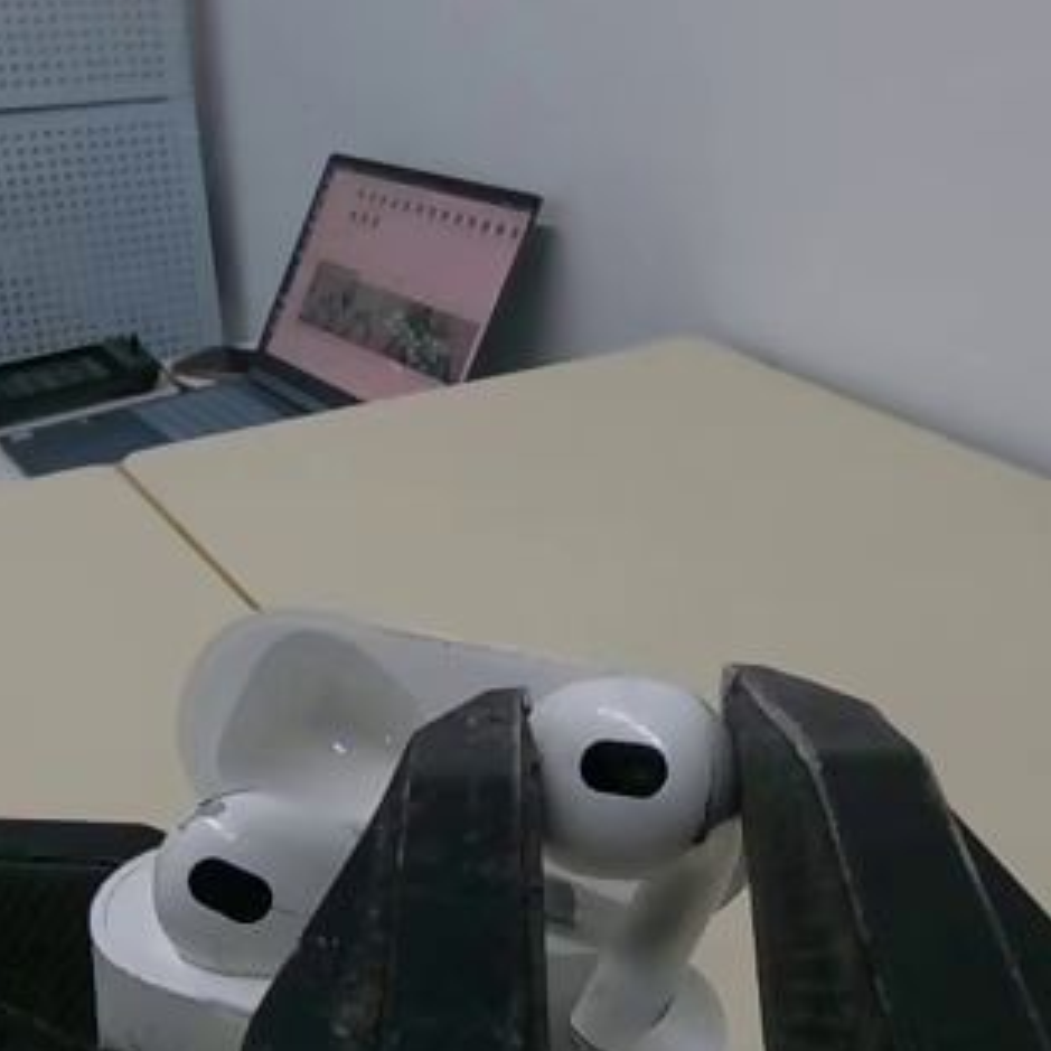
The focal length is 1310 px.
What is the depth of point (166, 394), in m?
1.253
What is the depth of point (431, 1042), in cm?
6.2
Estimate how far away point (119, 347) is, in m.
1.295
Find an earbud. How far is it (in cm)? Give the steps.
Pixel: (243, 874)
Edge pixels: (189, 961), (286, 800)
Size in pixels = sqrt((286 - 189)^2 + (961 - 800)^2) = 188 px
Actual size ≈ 1.5 cm
Depth = focal length * actual size / size in pixels = 1310 * 1.5 / 188 = 10.5 cm
